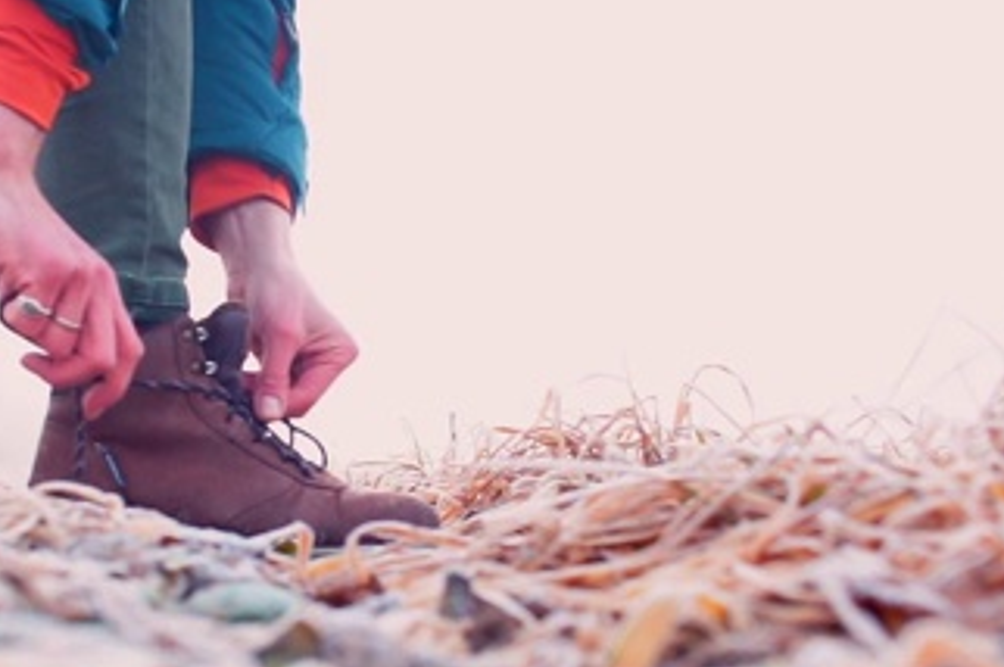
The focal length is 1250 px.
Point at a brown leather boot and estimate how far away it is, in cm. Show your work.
Location: (207, 444)
Edges: (60, 391), (434, 525)
Apparent size = sqrt((434 - 60)**2 + (525 - 391)**2) = 397 px
Actual size ~ 26.0 cm
Depth = focal length * actual size / apparent size = 1250 * 26.0 / 397 = 81.9 cm
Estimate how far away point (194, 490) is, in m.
0.814
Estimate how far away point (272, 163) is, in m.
1.050
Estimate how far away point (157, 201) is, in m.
0.875
